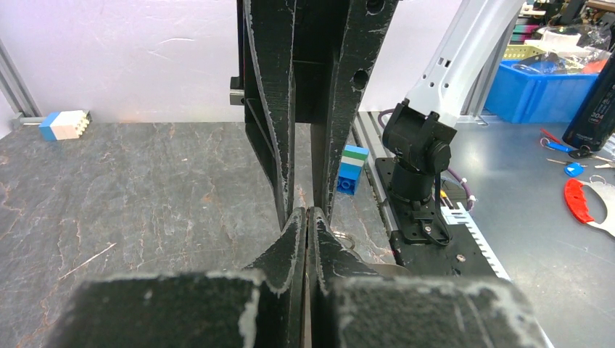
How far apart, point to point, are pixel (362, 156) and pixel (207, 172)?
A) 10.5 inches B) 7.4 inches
A
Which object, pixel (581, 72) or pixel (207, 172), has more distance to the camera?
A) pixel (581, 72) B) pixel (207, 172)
A
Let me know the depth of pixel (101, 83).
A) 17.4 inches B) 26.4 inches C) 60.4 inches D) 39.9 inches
B
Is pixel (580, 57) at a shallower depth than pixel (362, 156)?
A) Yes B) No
B
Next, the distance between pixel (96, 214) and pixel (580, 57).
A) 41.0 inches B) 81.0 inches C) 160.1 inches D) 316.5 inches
A
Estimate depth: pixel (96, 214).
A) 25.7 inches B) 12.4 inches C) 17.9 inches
C
